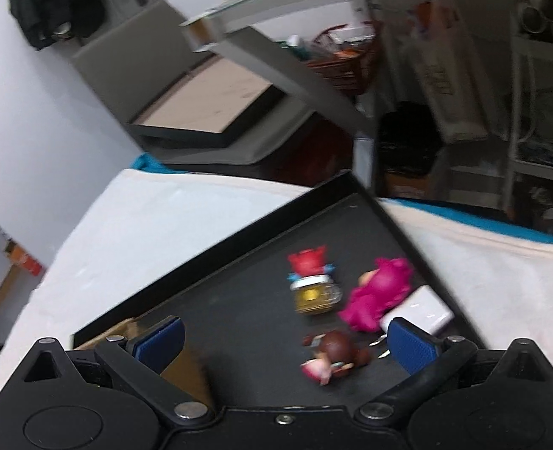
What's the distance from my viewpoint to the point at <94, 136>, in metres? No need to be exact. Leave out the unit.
1.40

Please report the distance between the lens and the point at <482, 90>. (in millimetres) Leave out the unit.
427

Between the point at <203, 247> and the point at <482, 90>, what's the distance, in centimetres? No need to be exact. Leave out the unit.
52

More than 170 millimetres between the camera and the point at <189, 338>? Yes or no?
yes

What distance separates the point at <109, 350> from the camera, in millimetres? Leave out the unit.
77

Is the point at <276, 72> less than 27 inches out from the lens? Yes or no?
yes

